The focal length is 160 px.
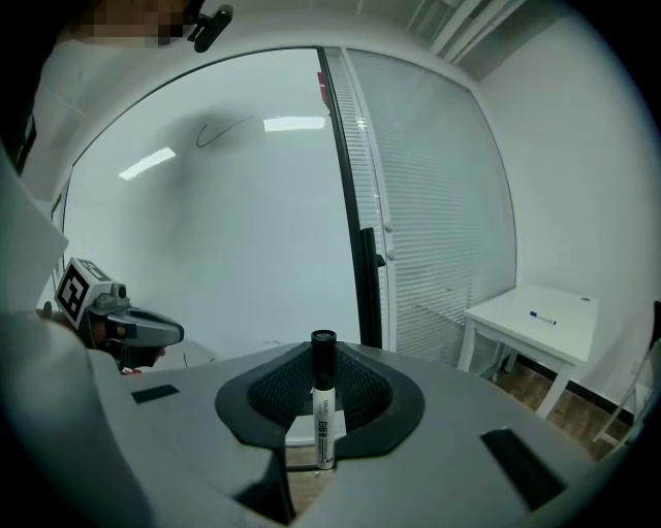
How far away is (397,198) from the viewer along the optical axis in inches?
23.05

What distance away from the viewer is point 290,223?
0.817 feet

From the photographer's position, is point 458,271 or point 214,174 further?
point 458,271

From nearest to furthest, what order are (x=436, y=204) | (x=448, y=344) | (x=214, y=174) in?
(x=214, y=174) → (x=436, y=204) → (x=448, y=344)

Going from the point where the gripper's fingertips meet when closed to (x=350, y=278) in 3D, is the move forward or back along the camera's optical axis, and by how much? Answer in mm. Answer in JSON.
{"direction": "forward", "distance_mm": 159}

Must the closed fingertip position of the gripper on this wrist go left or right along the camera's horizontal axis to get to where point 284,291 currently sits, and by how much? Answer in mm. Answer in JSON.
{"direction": "left", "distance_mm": 69}

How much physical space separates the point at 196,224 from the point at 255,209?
0.116 meters

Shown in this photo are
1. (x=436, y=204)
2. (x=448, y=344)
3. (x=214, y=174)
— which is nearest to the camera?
(x=214, y=174)

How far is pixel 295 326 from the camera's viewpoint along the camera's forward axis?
10.17 inches

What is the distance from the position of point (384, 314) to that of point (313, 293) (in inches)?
18.51

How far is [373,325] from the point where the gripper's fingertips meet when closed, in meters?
0.190

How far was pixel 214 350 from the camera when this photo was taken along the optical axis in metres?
0.240

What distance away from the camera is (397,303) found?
621 mm

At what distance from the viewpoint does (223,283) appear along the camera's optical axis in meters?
0.238

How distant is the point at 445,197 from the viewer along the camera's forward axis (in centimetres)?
61.5

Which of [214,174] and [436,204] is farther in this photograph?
[436,204]

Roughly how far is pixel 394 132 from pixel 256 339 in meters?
0.910

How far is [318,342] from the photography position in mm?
100

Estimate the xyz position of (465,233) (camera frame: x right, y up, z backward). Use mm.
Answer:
(692, 153, -644)

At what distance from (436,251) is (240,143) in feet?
2.562

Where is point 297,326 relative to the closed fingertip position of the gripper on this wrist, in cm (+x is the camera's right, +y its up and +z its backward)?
(-4.9, -5.7, -15.2)

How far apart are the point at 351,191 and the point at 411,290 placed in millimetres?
544

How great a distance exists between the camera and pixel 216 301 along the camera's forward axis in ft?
0.780

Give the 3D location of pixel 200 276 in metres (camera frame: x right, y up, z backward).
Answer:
(-0.230, -0.024, -0.231)

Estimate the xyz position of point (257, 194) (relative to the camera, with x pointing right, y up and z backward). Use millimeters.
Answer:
(-122, 117, -238)

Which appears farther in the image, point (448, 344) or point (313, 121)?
point (448, 344)

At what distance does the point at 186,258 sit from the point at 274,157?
242 millimetres
